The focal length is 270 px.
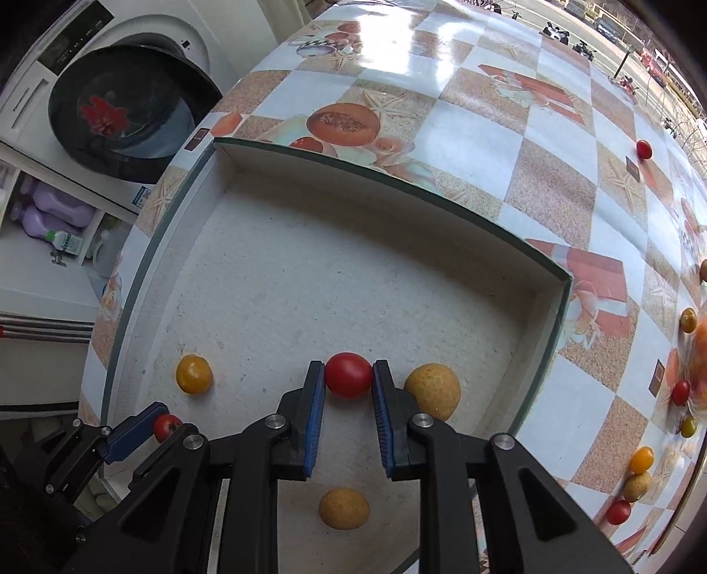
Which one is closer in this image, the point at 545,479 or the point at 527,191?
the point at 545,479

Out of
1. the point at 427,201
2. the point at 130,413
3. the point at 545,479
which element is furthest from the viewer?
the point at 130,413

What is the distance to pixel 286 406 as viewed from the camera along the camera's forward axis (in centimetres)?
9.0

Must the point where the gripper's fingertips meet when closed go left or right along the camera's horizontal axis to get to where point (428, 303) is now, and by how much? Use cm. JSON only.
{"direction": "right", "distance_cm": 3.8}

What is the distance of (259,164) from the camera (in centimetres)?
14.1

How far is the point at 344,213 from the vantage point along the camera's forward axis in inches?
5.53

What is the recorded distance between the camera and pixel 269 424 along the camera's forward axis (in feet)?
0.248

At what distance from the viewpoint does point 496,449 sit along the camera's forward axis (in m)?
0.061

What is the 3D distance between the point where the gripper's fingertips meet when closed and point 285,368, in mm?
33

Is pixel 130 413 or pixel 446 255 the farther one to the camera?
pixel 130 413

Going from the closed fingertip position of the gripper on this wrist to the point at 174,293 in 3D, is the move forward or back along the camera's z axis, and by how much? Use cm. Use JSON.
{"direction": "forward", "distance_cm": 2.8}

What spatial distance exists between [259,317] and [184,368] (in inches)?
2.03

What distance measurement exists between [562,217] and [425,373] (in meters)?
0.130

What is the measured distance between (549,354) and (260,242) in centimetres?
15.5

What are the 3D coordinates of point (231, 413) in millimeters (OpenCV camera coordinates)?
(-66, 64, 136)

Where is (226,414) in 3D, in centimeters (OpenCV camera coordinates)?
(-6.9, 6.5, 13.6)

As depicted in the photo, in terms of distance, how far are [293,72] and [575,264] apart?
26.3cm

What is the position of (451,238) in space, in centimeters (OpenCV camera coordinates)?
(4.9, -3.0, 11.9)

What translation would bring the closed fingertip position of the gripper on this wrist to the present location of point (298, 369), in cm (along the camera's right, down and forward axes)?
(-2.6, -0.2, 0.4)

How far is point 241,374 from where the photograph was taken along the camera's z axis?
13.8cm

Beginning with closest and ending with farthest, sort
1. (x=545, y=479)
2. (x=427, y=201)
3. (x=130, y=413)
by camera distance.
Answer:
(x=545, y=479)
(x=427, y=201)
(x=130, y=413)

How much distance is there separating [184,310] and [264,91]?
19.1cm

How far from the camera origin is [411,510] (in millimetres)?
113

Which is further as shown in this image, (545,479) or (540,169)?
(540,169)

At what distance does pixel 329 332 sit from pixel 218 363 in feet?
0.228

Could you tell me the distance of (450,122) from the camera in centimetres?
14.2

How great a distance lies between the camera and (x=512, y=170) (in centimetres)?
13.1
